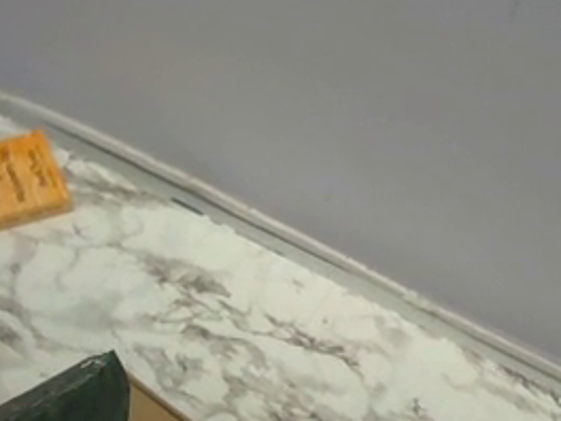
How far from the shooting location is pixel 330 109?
2.473ft

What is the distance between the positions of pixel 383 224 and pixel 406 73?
0.173 meters

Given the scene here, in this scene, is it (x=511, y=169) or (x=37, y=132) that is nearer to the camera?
(x=511, y=169)

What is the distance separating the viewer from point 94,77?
92.5 cm

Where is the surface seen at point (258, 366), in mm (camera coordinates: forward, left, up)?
(757, 19, -140)

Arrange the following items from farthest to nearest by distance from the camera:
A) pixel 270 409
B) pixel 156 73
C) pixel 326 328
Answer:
pixel 156 73 → pixel 326 328 → pixel 270 409

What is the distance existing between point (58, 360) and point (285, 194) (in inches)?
10.48

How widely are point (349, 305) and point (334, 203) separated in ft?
0.329

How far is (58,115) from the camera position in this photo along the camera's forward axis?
995 mm

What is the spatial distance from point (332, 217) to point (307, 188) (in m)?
0.039

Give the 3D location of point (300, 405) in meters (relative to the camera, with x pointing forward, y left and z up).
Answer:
(0.727, -0.018, -0.169)

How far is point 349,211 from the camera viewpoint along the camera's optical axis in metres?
0.818

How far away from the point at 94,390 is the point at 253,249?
722 mm

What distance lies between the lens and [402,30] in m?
0.657

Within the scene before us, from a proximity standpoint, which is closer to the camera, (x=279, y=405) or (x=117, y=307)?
(x=279, y=405)

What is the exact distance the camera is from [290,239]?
86.9 cm

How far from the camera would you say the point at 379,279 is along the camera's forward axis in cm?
83.1

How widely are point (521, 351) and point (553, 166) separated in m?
0.208

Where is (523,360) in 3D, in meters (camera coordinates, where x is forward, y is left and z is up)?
(0.761, -0.229, -0.141)

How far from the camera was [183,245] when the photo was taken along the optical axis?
33.78 inches

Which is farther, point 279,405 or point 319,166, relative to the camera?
point 319,166

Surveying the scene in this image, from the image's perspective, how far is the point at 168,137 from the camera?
91.3cm

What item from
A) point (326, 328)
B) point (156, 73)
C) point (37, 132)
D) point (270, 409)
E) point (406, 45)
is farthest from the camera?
point (37, 132)
